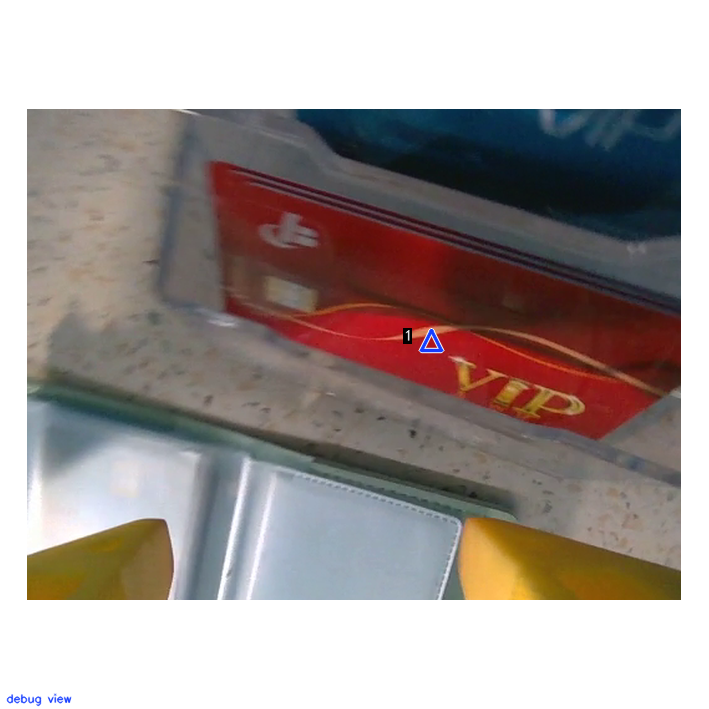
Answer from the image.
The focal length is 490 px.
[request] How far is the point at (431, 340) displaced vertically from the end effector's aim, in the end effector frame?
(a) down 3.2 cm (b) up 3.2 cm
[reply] b
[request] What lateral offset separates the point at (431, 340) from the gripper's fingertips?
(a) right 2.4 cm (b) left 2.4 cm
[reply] a
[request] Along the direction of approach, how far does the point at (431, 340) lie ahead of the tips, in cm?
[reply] 2.4 cm
